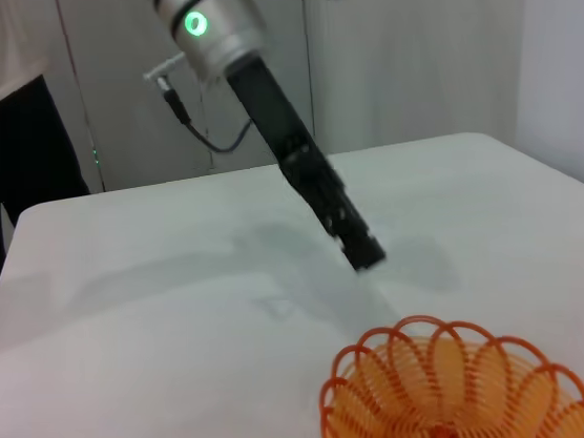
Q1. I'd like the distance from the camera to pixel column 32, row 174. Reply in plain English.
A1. The camera is 140.5 cm from pixel column 32, row 174.

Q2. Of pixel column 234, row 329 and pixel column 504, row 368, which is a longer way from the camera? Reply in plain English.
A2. My answer is pixel column 234, row 329.

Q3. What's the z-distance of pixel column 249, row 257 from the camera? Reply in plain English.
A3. Pixel column 249, row 257 sits about 61.1 cm away.

